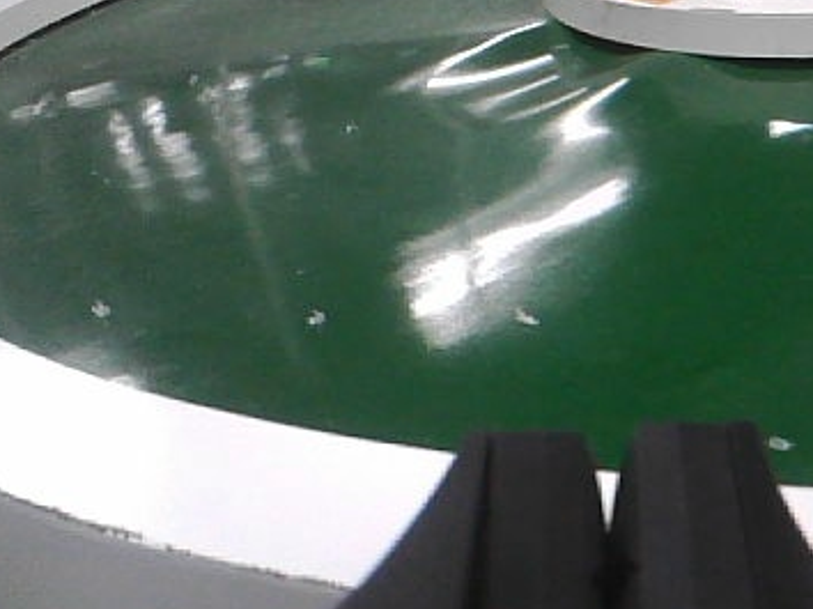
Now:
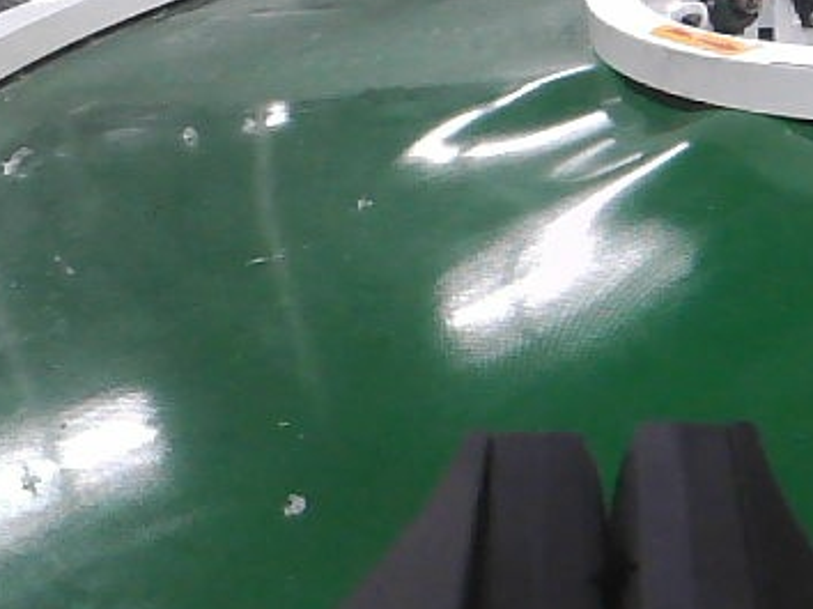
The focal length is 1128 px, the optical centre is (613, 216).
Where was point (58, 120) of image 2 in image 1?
[69, 75]
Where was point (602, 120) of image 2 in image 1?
[549, 61]
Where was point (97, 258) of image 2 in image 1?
[124, 173]
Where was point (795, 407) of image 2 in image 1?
[695, 248]
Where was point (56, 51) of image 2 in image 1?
[57, 21]
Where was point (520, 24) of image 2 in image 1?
out of view
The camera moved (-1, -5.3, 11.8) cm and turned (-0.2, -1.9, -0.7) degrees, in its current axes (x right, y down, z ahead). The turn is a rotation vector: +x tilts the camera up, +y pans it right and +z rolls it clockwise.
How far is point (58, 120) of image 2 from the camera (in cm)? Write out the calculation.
In image 1: (69, 75)
Lens distortion: small
Without the rotation = (69, 75) rotated by (0.2, 1.9, 0.7) degrees = (116, 67)
Disparity in x = 116 - 58 = 58 px
Pixels from centre = 116 - 613 = -497 px
Depth = (focal length · move right - pixels from centre · move ahead) / disparity = (1128 · (-1) - (-497) · 11.8) / 58 = (-1128 - (-5864.6)) / 58 = 4736.6 / 58 = 81.7 cm
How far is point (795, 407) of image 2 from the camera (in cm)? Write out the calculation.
In image 1: (695, 248)
Lens distortion: small
Without the rotation = (695, 248) rotated by (0.2, 1.9, 0.7) degrees = (732, 245)
Disparity in y = 245 - 407 = -162 px
Pixels from centre = 245 - 216 = 29 px
Depth = (focal length · move down - pixels from centre · move ahead) / disparity = (1128 · (-5.3) - 29 · 11.8) / (-162) = (-5978.4 - 342.2) / (-162) = -6320.6 / (-162) = 39.0 cm
